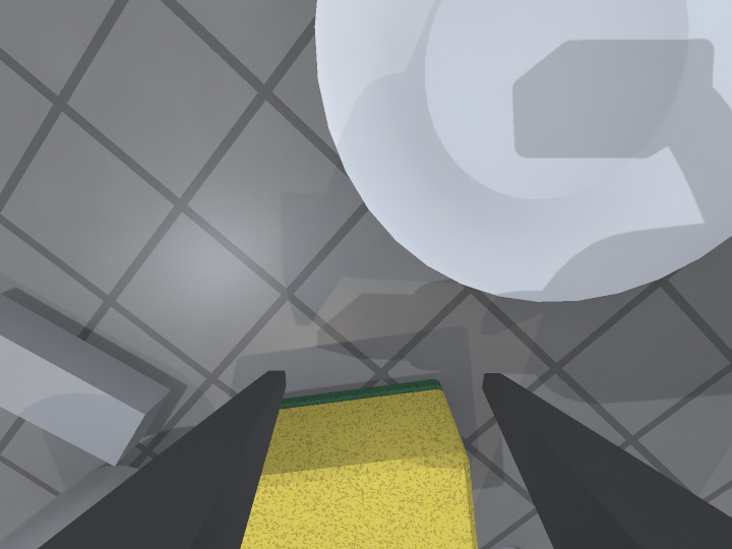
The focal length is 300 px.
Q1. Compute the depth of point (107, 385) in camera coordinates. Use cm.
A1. 11.6 centimeters.

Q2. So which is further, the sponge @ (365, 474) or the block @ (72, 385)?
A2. The block.

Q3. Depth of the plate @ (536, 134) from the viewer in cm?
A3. 10.1 centimeters.

